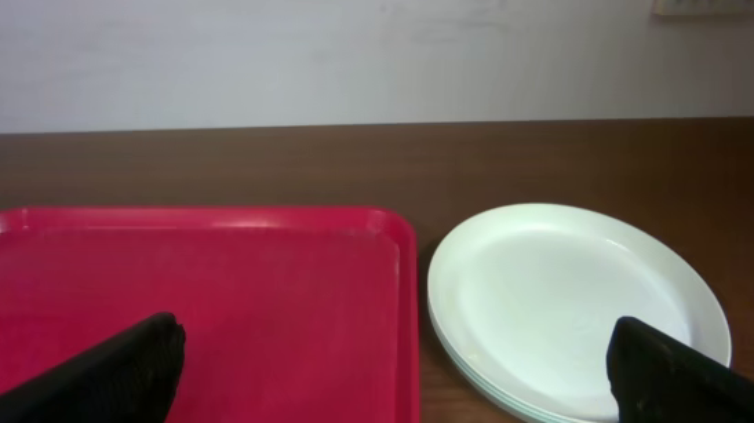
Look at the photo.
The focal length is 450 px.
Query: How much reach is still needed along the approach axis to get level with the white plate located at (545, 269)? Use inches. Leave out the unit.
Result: 8.5
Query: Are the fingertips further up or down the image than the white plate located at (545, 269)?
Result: down
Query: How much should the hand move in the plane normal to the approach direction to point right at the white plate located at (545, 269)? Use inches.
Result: right: 4.6, down: 5.6
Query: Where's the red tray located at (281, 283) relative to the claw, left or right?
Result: left
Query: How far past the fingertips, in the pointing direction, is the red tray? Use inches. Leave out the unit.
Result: 8.3
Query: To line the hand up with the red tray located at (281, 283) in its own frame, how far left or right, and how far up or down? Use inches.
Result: left: 3.5, down: 6.0
